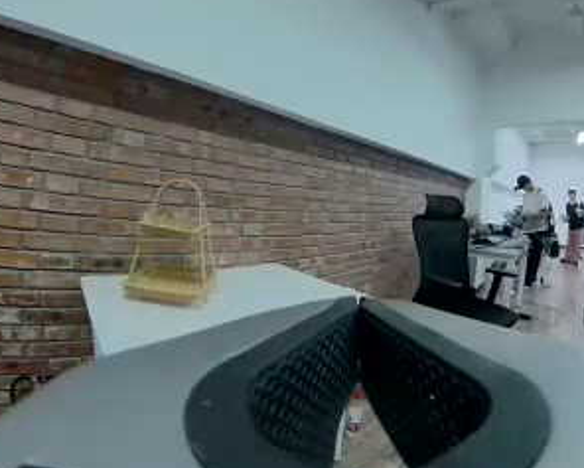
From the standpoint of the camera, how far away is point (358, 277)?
6.207 feet

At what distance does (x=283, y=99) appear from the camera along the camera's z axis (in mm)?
1147

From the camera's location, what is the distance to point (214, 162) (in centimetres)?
116.0

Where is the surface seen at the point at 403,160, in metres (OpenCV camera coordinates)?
(0.821, -0.522, 2.065)

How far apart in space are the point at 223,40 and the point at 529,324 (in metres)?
3.117

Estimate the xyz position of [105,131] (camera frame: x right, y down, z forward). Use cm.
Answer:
(-61.8, -29.7, 89.2)

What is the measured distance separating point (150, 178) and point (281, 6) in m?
0.861

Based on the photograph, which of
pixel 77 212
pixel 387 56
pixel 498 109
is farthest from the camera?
pixel 498 109

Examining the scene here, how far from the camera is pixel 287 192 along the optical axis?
1.414 m

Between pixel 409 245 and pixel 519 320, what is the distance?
1.365 m

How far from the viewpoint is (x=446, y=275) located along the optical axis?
1.836 metres

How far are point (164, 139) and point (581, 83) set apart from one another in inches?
148.89

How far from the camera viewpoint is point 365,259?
1.918 meters

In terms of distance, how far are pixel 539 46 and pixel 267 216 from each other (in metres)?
3.576

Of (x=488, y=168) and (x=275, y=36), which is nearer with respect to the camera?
(x=275, y=36)

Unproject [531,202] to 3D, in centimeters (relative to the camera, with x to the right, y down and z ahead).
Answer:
(277.3, -23.1, 282.6)

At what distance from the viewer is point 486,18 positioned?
2064 mm

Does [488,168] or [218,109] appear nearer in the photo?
[218,109]

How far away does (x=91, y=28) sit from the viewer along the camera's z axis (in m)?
0.675

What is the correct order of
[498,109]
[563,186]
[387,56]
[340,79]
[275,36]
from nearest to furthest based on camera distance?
[275,36] < [340,79] < [387,56] < [498,109] < [563,186]

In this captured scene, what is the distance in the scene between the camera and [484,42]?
97.72 inches

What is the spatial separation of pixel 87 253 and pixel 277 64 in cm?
97.0

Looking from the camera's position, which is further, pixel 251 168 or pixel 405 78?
pixel 405 78
